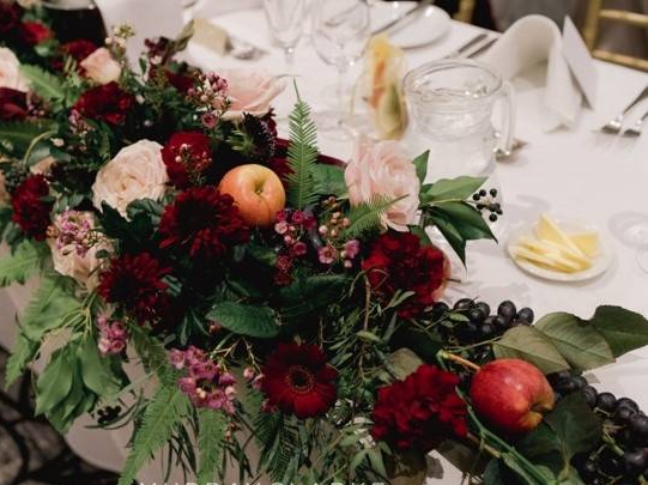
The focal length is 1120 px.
Q1. open gripper how much for the red apple at (512,395)?
A1. 70 millimeters

Q2. How much distance separates the camera from the red carnation at (419,410)?
A2. 904 millimeters

Q3. For a two-finger grasp, how wide is the glass water pitcher at (459,115)?
A3. 118 millimeters

Q4. Set the gripper width for the cream rose at (383,180): how wide is it?
A4. 89 millimeters

Q5. Wider than 170 millimeters? I mean the red carnation at (419,410). (Y/N)
A5. N

